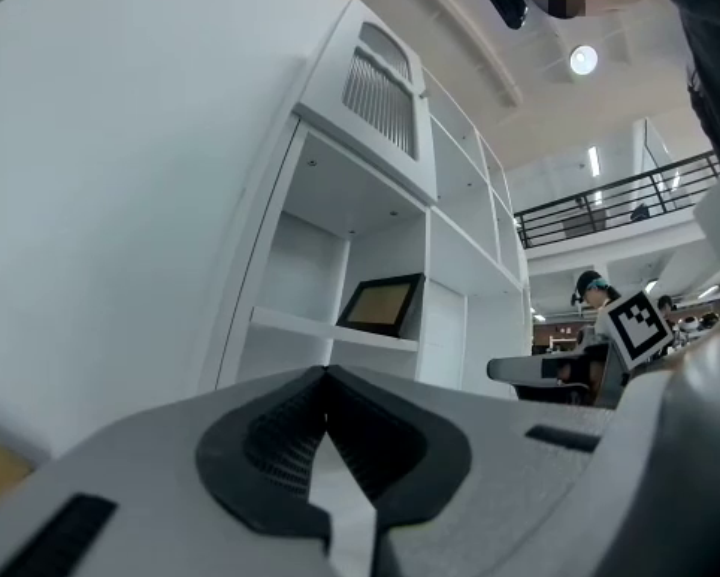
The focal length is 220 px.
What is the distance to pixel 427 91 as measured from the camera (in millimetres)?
452

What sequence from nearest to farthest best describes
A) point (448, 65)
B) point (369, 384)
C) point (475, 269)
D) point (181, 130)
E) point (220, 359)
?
point (369, 384), point (220, 359), point (181, 130), point (475, 269), point (448, 65)

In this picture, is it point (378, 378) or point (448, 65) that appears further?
point (448, 65)

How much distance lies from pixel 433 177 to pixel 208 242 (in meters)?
0.45

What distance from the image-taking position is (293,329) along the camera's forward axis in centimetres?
21.7

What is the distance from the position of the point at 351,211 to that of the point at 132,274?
1.384 ft

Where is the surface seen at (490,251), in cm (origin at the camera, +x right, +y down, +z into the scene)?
(42.2, -10.7, 68.8)

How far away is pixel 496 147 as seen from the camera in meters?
3.54

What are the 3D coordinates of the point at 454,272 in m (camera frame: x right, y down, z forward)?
(0.313, -0.047, 0.735)

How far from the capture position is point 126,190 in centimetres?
24.5

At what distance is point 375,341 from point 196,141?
1.660 ft

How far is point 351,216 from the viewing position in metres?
0.44

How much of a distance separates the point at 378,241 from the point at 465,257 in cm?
28.4

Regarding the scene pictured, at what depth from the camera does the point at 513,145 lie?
3.43m

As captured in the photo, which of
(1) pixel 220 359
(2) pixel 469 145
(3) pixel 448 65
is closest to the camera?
(1) pixel 220 359

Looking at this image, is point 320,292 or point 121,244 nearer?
point 121,244

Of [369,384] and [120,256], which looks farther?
[120,256]

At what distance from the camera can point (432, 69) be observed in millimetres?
2660

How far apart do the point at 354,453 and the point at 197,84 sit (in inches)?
27.21

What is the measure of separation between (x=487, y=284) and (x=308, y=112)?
2.688 feet

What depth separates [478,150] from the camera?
2.533ft

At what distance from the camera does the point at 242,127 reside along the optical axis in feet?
1.26

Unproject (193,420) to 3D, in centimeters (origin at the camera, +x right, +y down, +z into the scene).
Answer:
(-5.1, 4.5, 5.7)
